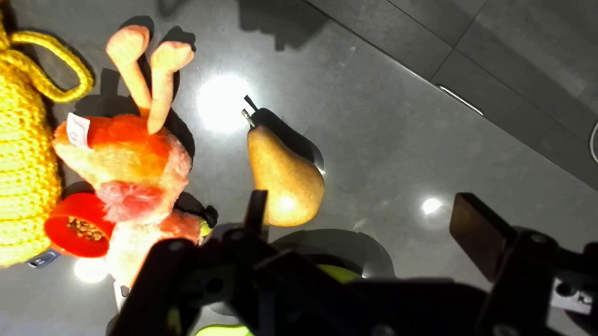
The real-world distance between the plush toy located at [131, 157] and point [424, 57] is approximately 124.2 cm.
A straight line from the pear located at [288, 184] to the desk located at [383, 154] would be 12.2 cm long.
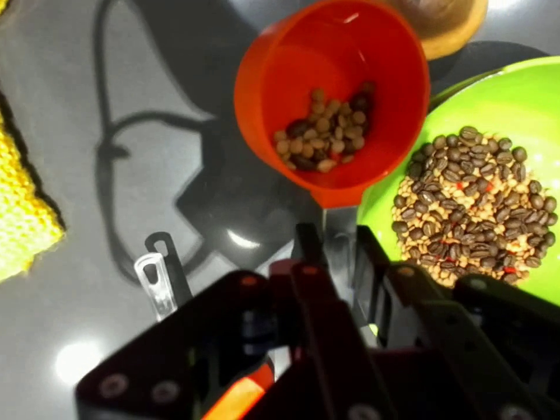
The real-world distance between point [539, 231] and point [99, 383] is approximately 30.6 cm.
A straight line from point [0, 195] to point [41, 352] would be 13.5 cm long.
